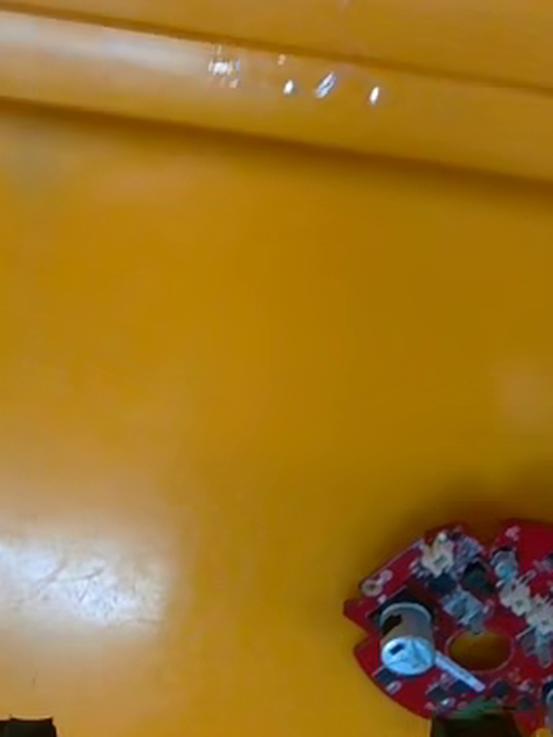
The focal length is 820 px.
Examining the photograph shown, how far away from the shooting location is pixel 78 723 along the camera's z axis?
280 millimetres

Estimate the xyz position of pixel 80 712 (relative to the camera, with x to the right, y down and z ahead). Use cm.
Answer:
(-6.7, 11.7, 27.8)

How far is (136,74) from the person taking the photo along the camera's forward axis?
0.14 metres

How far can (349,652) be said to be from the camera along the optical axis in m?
0.27

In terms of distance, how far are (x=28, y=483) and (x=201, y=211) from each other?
9.8 centimetres

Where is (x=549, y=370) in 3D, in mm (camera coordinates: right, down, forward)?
(78, 1, 236)

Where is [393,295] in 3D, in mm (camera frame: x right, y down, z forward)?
(32, -20, 226)

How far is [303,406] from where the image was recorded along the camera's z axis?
0.24 meters

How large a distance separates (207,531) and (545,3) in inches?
6.79

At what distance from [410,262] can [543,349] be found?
4.7 cm

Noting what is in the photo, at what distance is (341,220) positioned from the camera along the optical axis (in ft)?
0.72

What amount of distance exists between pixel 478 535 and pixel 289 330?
8.9 centimetres

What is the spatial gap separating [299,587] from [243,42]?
0.17 m

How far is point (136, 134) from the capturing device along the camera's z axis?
0.687ft

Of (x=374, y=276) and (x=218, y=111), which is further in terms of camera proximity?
(x=374, y=276)

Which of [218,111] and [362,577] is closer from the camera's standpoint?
[218,111]

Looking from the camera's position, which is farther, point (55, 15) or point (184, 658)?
point (184, 658)

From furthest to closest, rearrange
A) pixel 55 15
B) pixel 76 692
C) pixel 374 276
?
pixel 76 692 > pixel 374 276 > pixel 55 15

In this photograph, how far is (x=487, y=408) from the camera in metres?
0.24

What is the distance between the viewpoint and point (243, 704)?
0.28m

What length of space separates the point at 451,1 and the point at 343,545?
0.17 m

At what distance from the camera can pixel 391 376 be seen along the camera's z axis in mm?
235

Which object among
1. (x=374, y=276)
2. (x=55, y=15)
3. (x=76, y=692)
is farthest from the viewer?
(x=76, y=692)
